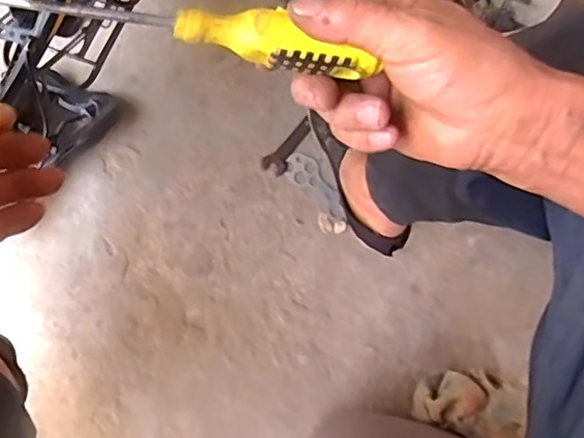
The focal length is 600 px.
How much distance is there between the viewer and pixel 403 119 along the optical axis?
326 mm

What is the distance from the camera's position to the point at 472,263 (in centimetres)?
85.9

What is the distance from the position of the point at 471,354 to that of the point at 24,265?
58.9cm

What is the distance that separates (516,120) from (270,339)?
1.877 ft

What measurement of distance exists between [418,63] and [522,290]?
25.20 inches

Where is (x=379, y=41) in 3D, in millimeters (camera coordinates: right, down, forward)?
(39, -83, 284)

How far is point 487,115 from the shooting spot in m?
0.294

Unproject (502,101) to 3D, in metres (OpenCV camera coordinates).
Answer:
(0.092, -0.054, 0.289)

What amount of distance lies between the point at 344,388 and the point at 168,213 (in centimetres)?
31.5

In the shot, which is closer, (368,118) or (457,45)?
(457,45)

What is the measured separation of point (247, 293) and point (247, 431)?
0.168 m

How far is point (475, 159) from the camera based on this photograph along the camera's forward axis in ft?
1.033

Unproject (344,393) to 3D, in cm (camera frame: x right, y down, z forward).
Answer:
(5.8, 21.5, 80.4)

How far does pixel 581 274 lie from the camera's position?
409mm

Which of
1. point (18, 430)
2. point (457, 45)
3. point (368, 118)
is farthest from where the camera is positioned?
point (18, 430)

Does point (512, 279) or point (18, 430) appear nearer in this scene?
point (18, 430)

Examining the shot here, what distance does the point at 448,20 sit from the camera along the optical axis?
284mm

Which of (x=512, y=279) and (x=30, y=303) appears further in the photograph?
(x=512, y=279)

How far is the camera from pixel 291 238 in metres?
0.837

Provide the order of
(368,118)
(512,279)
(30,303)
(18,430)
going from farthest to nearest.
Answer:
(512,279)
(30,303)
(18,430)
(368,118)

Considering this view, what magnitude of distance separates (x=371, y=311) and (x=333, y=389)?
111 millimetres

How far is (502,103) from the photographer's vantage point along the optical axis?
28.9cm

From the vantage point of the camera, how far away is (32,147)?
293 mm
